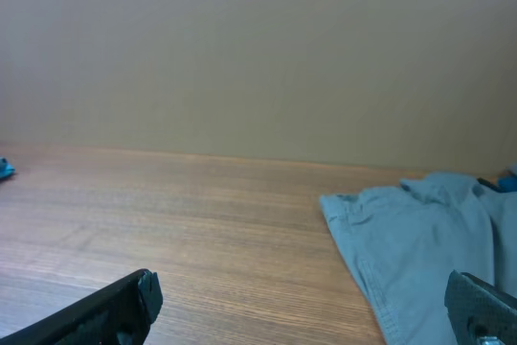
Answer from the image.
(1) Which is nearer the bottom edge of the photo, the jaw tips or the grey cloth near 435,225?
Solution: the jaw tips
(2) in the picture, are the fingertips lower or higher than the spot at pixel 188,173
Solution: lower
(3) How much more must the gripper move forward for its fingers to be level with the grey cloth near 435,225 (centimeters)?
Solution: 26.9
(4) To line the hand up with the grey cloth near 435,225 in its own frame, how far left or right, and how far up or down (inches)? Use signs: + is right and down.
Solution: +6.7, +6.4
